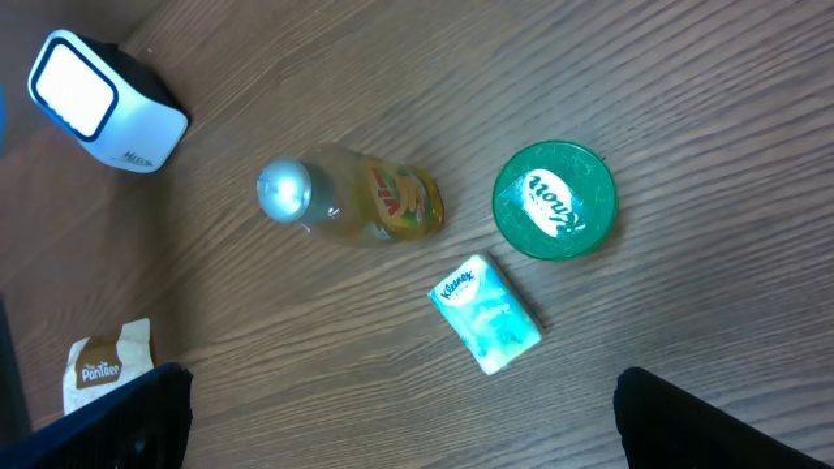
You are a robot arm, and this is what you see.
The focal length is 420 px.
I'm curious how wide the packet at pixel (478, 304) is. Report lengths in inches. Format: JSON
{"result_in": 1.9}
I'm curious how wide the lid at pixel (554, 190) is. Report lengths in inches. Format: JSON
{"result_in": 2.5}
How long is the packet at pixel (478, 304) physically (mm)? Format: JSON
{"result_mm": 72}
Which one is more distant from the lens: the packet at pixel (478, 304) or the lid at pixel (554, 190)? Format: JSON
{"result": "packet"}
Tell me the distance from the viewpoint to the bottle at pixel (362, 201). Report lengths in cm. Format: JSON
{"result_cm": 23.0}
